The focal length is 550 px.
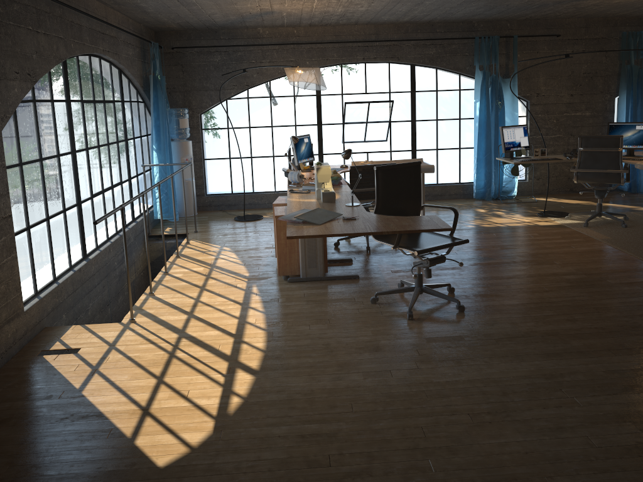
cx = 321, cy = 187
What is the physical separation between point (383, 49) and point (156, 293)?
15.8 feet

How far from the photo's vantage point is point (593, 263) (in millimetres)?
4833

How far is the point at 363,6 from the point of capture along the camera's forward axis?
617 centimetres

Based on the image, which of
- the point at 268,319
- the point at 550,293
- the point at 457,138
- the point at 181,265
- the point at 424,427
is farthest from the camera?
the point at 457,138

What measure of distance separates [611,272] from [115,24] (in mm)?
5303

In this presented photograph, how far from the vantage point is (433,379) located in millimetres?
2958

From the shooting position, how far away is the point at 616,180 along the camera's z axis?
5.98 m

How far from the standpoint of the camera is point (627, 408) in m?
2.62

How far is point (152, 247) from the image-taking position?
6.53 m

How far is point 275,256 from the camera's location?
17.9 ft

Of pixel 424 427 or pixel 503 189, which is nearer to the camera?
pixel 424 427

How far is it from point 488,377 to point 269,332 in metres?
1.41

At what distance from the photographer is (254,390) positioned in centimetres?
292

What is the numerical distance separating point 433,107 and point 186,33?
12610 millimetres

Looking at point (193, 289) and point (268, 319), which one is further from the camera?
point (193, 289)

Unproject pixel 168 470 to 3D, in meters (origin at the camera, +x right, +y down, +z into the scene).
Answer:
(-0.63, 1.18, 2.30)

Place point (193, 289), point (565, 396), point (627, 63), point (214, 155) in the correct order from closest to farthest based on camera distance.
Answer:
1. point (565, 396)
2. point (193, 289)
3. point (627, 63)
4. point (214, 155)

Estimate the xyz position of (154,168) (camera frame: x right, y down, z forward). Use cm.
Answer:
(-206, -23, 686)

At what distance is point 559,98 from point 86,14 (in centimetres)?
637

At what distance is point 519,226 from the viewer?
6.31 metres

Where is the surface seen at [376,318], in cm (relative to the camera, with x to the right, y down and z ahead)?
(38, 90, 381)

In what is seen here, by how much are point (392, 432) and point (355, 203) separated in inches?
73.3

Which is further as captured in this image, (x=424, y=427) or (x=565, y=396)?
(x=565, y=396)
